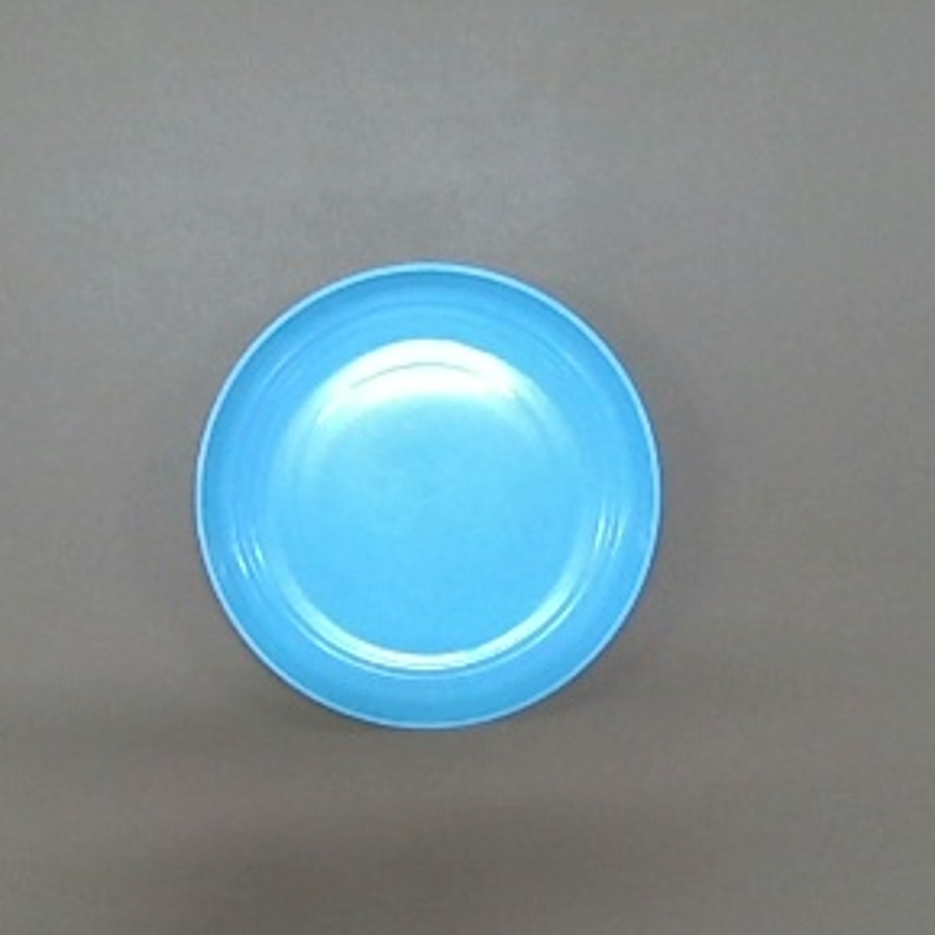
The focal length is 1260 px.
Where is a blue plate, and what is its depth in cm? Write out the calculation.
Position in the image: (425, 496)
Opposite edges: (198, 496), (658, 496)
Apparent size = 658 - 198 = 460 px
Real size ~ 19.6 cm
Depth = focal length * real size / apparent size = 1260 * 19.6 / 460 = 53.7 cm
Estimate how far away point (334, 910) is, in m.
0.586
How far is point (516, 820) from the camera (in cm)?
57.9
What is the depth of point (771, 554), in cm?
56.1
